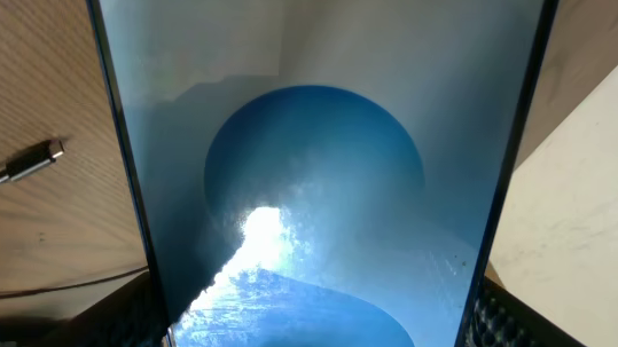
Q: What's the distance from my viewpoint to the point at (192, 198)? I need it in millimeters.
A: Maybe 77 mm.
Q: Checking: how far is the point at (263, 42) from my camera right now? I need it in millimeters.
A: The point at (263, 42) sits about 64 mm away.
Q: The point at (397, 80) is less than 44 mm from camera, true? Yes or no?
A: no
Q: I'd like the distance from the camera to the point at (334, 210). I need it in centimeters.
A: 7.7 cm.
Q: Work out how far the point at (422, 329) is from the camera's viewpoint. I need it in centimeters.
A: Estimated at 8.9 cm.
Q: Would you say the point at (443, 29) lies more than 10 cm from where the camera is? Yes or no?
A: no
